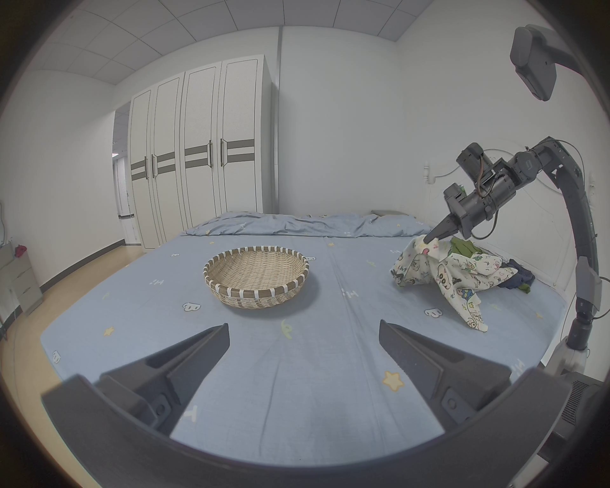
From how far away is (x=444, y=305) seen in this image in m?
0.35

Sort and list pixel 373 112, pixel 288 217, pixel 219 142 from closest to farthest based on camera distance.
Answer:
pixel 288 217
pixel 219 142
pixel 373 112

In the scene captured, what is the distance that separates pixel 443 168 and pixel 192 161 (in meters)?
2.19

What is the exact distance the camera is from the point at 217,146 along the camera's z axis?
118.9 centimetres

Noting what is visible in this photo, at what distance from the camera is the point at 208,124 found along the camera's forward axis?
1.11 m

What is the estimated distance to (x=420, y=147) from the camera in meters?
1.34

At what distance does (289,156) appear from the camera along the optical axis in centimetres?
171.3

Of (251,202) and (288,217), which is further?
(251,202)

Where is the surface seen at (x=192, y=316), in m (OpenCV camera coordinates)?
(-0.259, 0.167, 0.319)

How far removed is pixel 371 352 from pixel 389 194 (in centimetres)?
206.7

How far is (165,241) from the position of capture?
145.9 centimetres

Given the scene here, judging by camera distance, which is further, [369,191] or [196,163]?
[369,191]

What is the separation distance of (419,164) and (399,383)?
1.91 m

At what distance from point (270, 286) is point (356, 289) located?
0.803ft

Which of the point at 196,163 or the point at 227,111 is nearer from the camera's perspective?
the point at 227,111

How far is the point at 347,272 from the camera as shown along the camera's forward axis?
0.54 meters

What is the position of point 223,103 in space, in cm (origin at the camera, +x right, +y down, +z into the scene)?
(-69.6, -120.8, 105.5)

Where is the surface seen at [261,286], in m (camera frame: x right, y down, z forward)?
(-0.123, 0.120, 0.459)

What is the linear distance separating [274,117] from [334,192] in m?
1.10

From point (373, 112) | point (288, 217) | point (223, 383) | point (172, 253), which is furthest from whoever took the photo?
point (373, 112)

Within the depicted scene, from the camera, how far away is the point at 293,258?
0.51m

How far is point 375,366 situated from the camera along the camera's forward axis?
0.23m

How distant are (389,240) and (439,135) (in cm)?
120.2
